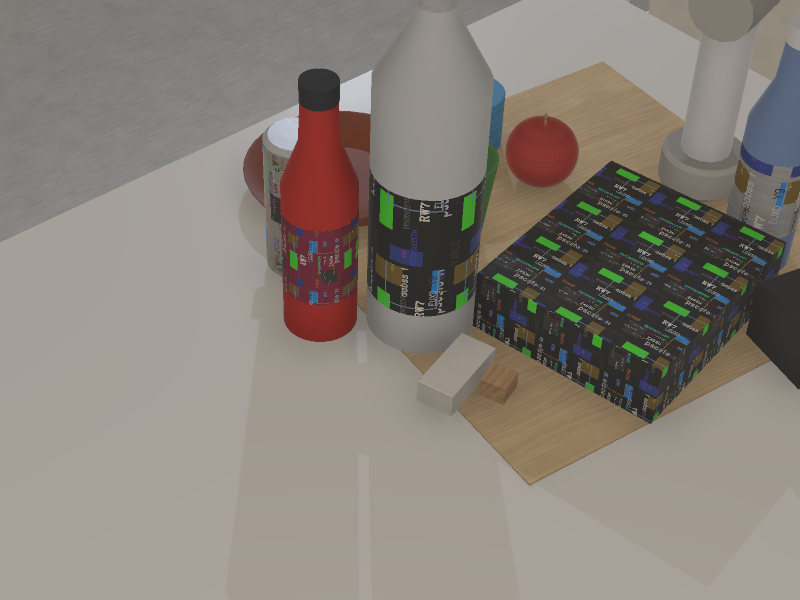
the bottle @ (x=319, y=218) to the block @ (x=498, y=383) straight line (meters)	0.19
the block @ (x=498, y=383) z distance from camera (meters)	1.16
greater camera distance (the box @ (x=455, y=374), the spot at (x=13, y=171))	spot at (x=13, y=171)
